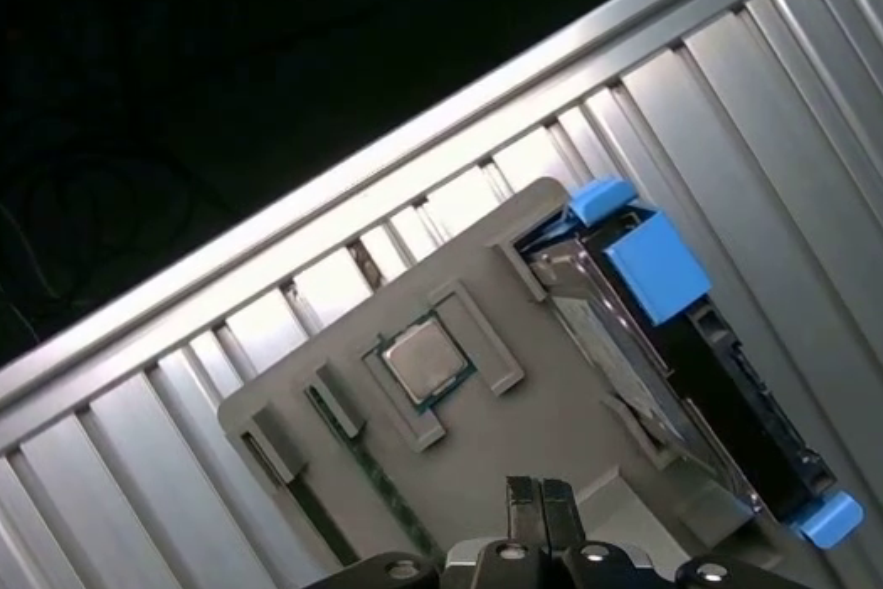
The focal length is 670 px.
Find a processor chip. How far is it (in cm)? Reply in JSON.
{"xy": [426, 360], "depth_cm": 32.3}
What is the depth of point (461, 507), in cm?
33.0
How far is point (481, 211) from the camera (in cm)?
34.4
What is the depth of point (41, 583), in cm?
32.8
